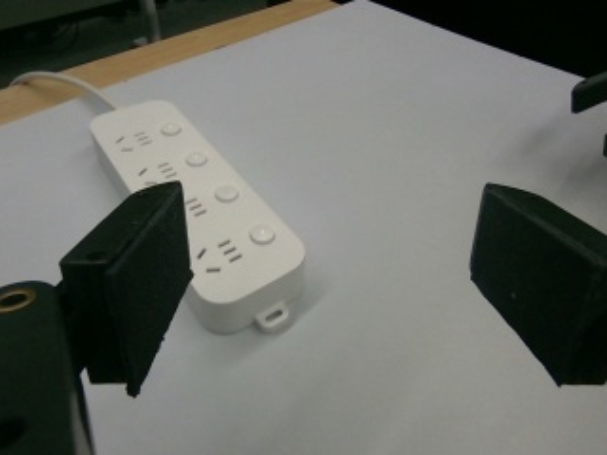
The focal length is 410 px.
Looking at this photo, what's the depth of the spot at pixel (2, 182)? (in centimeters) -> 30.7
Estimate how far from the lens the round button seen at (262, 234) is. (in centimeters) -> 24.5
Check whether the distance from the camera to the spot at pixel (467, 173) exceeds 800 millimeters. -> no
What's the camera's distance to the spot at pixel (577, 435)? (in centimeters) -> 21.0
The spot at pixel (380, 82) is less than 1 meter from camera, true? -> yes
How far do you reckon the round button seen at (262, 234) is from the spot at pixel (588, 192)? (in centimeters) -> 28.6
